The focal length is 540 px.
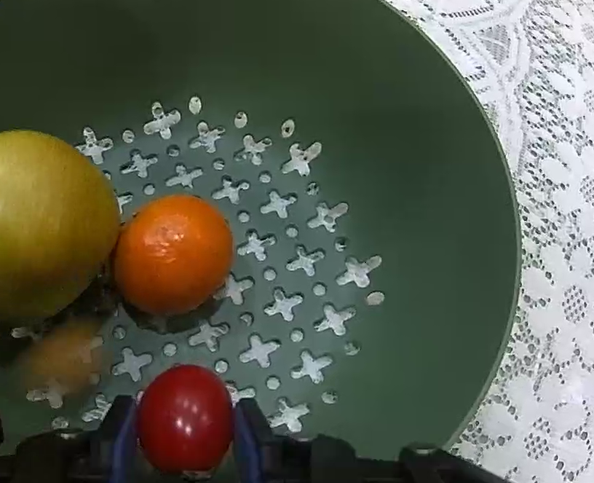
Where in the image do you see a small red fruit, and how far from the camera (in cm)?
(185, 417), 13.3 cm

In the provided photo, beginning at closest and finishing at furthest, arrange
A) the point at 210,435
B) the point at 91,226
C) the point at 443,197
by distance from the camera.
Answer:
the point at 210,435, the point at 91,226, the point at 443,197

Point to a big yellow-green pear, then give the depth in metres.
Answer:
(17,222), 0.137 metres

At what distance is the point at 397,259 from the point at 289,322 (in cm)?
4.9

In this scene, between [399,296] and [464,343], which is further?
[399,296]

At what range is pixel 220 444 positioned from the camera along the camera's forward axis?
136 mm

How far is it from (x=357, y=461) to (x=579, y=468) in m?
0.174

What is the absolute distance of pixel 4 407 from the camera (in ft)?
0.511

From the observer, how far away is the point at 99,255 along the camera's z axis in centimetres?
16.4

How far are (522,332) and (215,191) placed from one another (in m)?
0.149

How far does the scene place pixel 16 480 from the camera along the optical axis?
0.071 m

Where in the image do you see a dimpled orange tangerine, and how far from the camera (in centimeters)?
(173,254), 17.2 centimeters

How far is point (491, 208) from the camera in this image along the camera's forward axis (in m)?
0.159

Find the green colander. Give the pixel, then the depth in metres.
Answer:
(449,98), 0.171 metres

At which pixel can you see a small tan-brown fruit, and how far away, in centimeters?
[60, 356], 19.0 centimeters

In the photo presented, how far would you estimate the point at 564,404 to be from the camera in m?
0.219

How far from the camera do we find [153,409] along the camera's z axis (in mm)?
136

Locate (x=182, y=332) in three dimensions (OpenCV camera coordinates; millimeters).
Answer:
(-44, 35, 205)

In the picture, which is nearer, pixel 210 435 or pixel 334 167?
pixel 210 435

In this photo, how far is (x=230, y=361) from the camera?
0.204 metres

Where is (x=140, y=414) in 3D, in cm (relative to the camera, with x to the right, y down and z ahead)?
(-4.1, 4.7, 13.7)

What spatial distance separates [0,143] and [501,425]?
21.6cm
